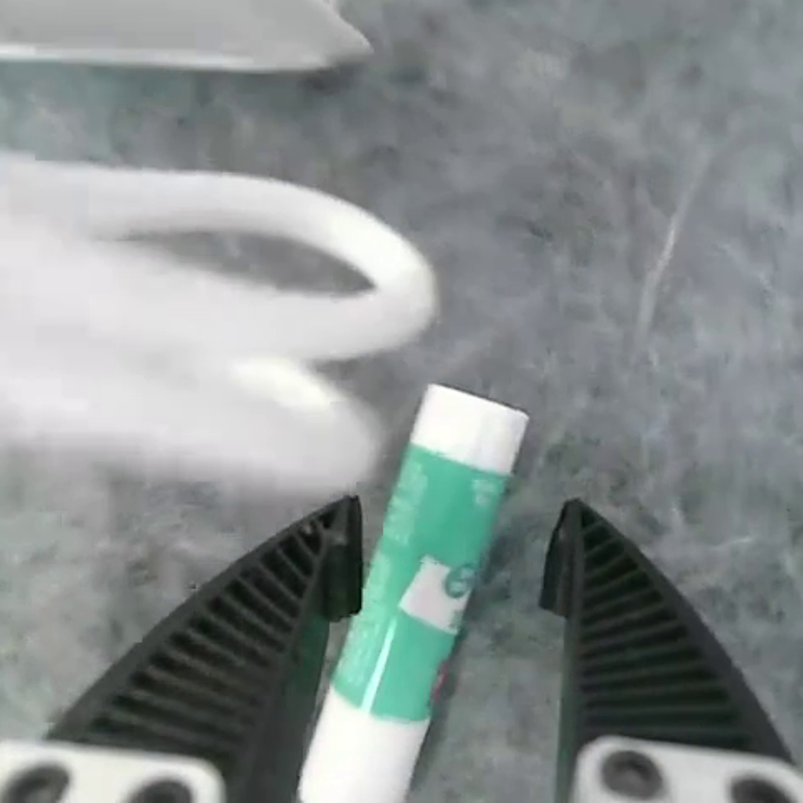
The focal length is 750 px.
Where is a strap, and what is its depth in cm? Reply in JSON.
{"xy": [228, 285], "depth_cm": 16.2}
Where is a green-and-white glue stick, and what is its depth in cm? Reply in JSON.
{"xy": [435, 571], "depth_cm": 13.3}
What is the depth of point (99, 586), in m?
0.16
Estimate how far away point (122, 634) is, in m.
0.16
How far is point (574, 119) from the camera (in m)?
0.15
